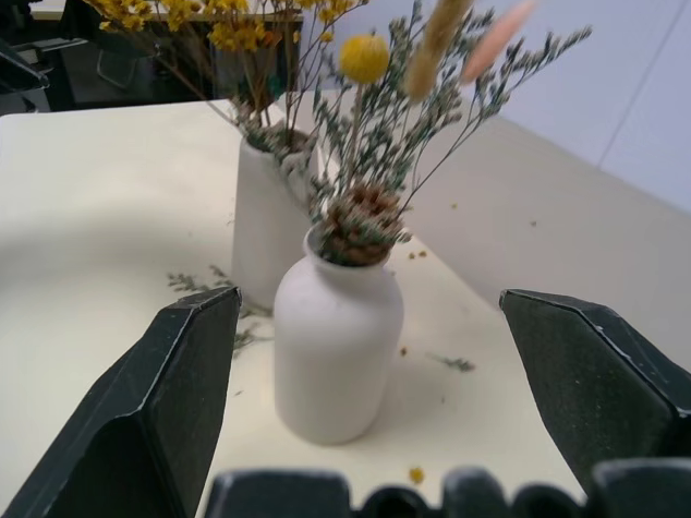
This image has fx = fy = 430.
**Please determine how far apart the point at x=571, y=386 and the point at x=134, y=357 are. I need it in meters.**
Just about 0.075 meters.

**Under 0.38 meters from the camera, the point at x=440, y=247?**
no

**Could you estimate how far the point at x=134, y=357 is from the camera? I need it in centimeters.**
It's 6.5 centimeters away.

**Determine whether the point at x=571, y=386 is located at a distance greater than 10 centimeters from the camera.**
no

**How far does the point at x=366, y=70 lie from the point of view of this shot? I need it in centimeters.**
Its depth is about 20.2 centimeters.

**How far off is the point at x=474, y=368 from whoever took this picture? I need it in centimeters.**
The depth is 34.8 centimeters.

